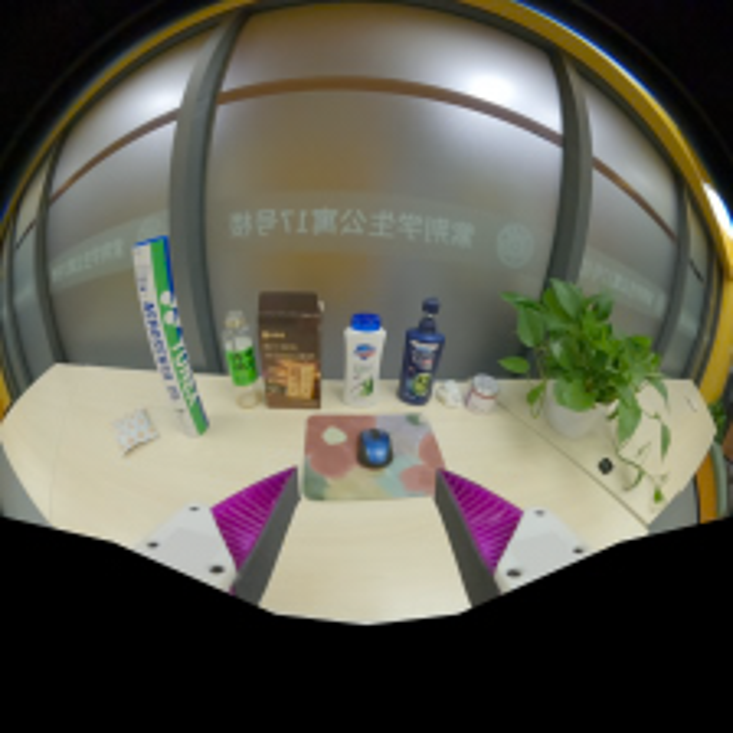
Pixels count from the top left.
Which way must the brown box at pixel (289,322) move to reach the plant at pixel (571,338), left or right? Right.
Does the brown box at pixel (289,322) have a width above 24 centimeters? No.
